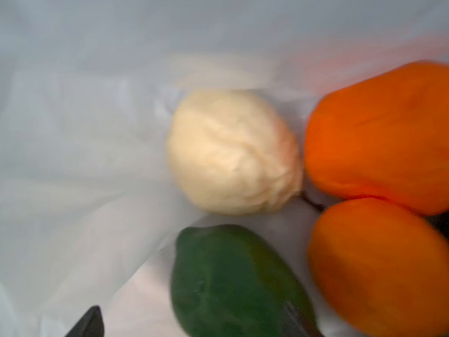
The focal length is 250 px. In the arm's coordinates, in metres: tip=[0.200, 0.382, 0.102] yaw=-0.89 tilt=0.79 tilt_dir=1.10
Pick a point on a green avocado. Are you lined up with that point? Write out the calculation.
Green avocado: pixel (243, 309)
Where the gripper would land if it went straight down: (207, 299)
Gap right in the picture ≈ 0.016 m
Gap up in the picture ≈ -0.004 m
Picture right, in the arm's axes = (cos(yaw), sin(yaw)) = (cos(-0.89), sin(-0.89)) = (0.629, -0.777)
Picture up, in the arm's axes = (-sin(yaw), cos(yaw)) = (0.777, 0.629)
Move = gap right * picture right + gap up * picture up = 0.016 * (0.629, -0.777) + (-0.004) * (0.777, 0.629) = (0.007, -0.015) m
Goal = tip + move = (0.200, 0.382) + (0.007, -0.015) = (0.207, 0.367) m
Distance to move = sqrt(0.007^2 + (-0.015)^2) = 0.017 m
Lined up (within 0.02 m)? 0.017 < 0.02, so yes
